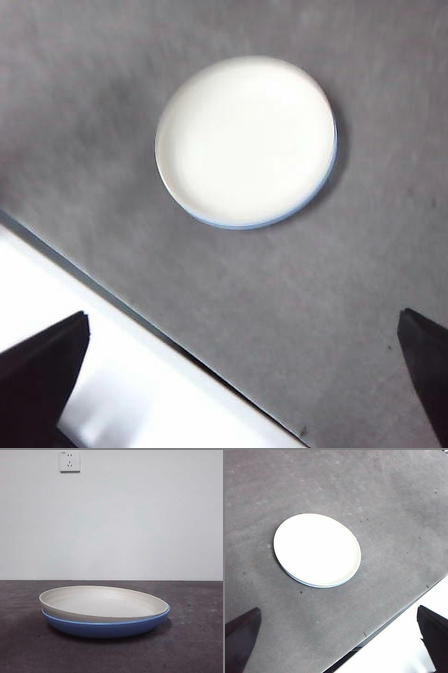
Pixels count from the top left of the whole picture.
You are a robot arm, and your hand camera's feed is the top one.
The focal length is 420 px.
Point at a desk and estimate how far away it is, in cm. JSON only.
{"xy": [422, 232], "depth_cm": 41.1}
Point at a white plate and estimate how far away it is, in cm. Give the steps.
Location: (245, 139)
Endpoints: (155, 142), (336, 142)
Apparent span = 336 − 155 = 181 px
True span ≈ 21.2 cm
Distance = focal length × true span ÷ apparent span = 420 × 21.2 ÷ 181 = 49.2 cm
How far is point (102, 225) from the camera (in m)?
0.508
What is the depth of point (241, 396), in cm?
40.0
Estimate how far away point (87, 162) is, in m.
0.552
